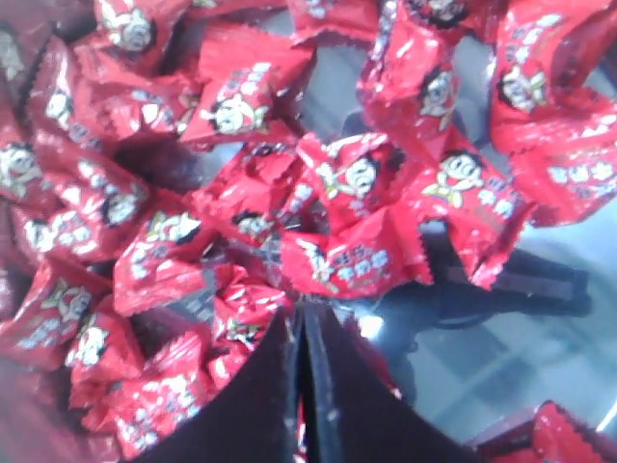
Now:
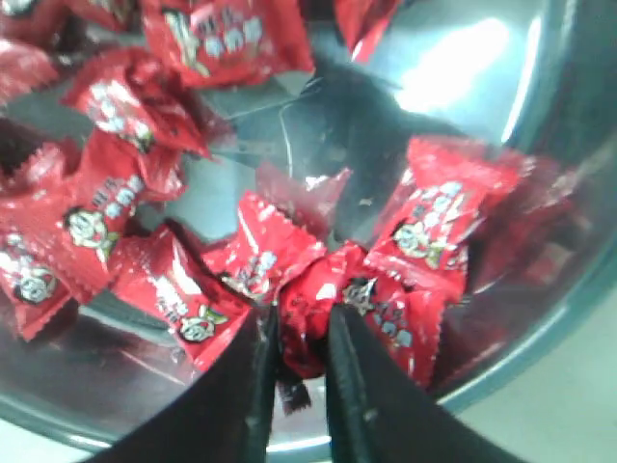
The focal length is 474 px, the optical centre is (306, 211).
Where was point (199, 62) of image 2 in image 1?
[330, 282]
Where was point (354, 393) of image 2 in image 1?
on the gripper
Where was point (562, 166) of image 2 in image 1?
out of view
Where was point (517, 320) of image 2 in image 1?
out of view
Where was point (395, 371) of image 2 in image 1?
on the gripper
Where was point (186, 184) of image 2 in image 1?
hidden
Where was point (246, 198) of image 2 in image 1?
hidden
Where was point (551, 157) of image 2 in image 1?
out of view
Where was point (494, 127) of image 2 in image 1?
out of view
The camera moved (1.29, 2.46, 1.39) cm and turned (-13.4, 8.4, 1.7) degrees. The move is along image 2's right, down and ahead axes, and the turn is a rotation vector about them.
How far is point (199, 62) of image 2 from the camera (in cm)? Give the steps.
Match in image 1: (330, 282)
Lens distortion: small
Corrected for the turn = (330, 282) rotated by (13.4, -8.4, -1.7) degrees = (261, 171)
Disparity in y = 171 − 62 = 109 px
Pixels from centre = 171 − 211 = -40 px
Depth = (focal length × move down − pixels from centre × move ahead) / disparity = (474 × 2.46 − (-40) × 1.39) / 109 = (1166.04 − (-55.6)) / 109 = 1221.64 / 109 = 11.2 cm
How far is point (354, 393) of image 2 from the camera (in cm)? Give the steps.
Match in image 1: it moves with the camera, so can't triangulate
Estimated depth ≈ 7.8 cm
